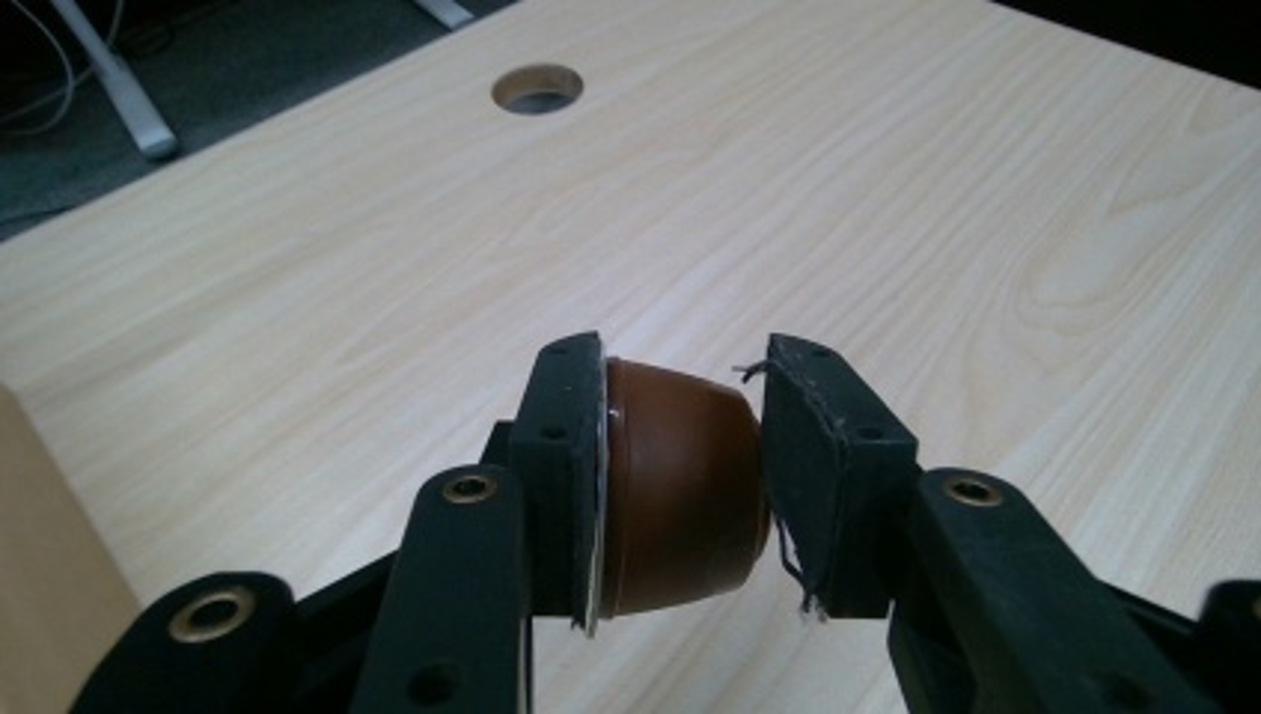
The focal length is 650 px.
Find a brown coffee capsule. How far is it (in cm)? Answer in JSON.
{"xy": [688, 516], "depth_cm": 9.6}
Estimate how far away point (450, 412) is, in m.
0.229
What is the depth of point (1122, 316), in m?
0.248
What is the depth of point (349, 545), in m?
0.201
